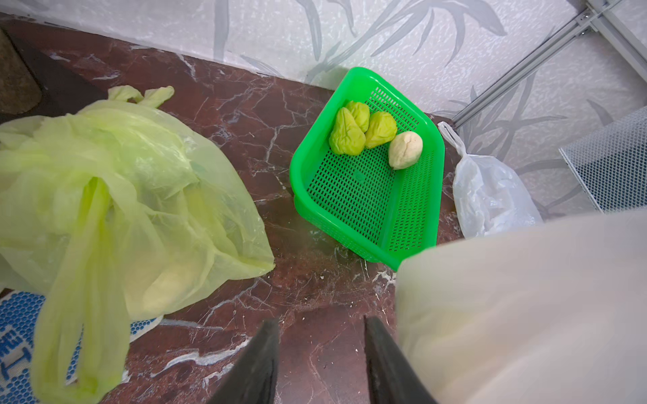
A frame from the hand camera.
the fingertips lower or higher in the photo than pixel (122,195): Lower
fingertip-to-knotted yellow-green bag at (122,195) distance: 15 centimetres
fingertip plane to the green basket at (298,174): 23 centimetres
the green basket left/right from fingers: Left by 3 centimetres
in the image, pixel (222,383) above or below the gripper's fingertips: Below
